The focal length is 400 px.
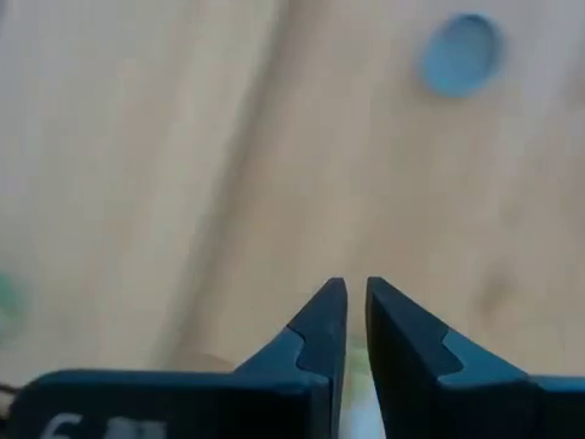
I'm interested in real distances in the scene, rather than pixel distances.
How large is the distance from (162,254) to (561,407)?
1.041ft

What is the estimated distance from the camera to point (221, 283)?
37.5 centimetres

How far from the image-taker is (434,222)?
1.264 feet

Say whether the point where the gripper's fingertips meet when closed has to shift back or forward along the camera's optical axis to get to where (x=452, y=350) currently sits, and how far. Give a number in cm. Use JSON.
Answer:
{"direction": "back", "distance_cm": 4.5}

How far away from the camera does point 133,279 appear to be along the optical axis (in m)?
0.323

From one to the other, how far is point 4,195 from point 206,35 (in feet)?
0.643

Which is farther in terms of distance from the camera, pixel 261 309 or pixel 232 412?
pixel 261 309

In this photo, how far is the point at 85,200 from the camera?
314mm

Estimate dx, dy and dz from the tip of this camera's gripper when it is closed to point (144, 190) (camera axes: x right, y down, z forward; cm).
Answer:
(-13.3, -4.3, 20.9)

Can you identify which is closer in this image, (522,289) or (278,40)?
(278,40)

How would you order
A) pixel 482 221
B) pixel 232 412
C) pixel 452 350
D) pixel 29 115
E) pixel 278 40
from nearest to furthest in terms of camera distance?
pixel 232 412 < pixel 452 350 < pixel 29 115 < pixel 278 40 < pixel 482 221

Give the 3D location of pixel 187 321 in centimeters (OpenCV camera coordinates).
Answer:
(-9.9, 9.6, 37.6)

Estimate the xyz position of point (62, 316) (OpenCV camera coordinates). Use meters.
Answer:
(-0.182, 0.077, 0.321)

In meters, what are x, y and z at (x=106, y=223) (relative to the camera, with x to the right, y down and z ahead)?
(-0.145, 0.003, 0.318)

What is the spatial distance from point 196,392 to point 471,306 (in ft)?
1.366

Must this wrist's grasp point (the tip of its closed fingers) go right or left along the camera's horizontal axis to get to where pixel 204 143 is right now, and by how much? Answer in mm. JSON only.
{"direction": "left", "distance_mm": 86}

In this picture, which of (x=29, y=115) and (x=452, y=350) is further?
(x=29, y=115)

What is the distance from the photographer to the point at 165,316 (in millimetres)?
374

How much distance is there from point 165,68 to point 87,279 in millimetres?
176

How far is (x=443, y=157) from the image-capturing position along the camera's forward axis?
380mm

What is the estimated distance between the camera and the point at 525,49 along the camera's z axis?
376 millimetres

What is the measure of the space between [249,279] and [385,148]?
18.1 centimetres

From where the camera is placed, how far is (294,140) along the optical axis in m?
0.367

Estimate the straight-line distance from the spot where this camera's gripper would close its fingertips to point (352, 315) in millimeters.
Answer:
292

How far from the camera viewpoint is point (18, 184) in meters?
0.309

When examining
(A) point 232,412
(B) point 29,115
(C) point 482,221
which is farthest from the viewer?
(C) point 482,221
